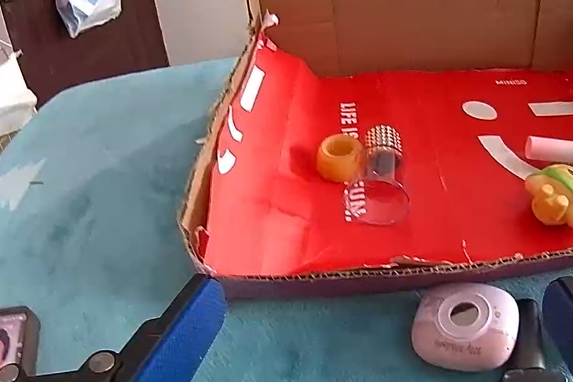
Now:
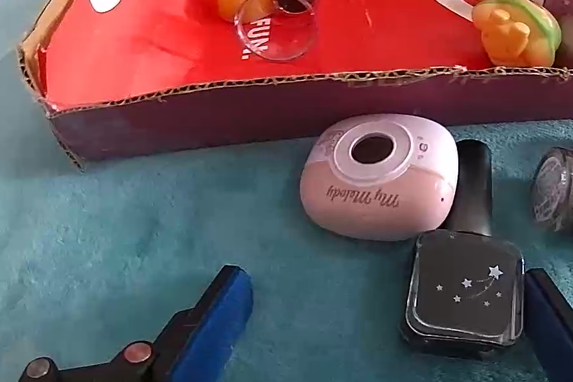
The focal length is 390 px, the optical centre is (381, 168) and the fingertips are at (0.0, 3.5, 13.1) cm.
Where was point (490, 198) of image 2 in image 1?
[540, 337]
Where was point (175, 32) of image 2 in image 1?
[287, 192]
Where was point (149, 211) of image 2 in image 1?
[289, 346]
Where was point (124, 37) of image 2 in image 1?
[247, 198]
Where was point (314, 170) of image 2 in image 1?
[423, 326]
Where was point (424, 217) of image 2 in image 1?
[497, 359]
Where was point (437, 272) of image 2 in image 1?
out of view
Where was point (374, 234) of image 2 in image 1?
[464, 368]
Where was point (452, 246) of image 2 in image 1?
[523, 380]
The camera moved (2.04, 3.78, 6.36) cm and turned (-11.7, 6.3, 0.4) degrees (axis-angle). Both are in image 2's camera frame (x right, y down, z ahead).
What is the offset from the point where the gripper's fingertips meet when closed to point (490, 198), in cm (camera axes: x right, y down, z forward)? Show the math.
Match in image 1: (540, 337)
Lens distortion: too large to triangulate
Estimated depth ≈ 13.0 cm
Right of the camera ≈ 3.8 cm
Down from the camera ≈ 1.0 cm
Offset = (right, down, depth) − fingertips = (3.8, 1.0, 13.0) − (0.0, 3.5, 13.1) = (3.8, -2.5, -0.1) cm
Between the fingers? no
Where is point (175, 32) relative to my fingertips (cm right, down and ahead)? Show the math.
Match in image 1: (287, 192)
Lens distortion: too large to triangulate
Estimated depth ≈ 17.7 cm
Right of the camera ≈ -10.9 cm
Down from the camera ≈ -7.2 cm
Offset = (right, down, depth) − fingertips = (-10.9, -7.2, 17.7) − (0.0, 3.5, 13.1) = (-10.9, -10.7, 4.6) cm
Between the fingers? no
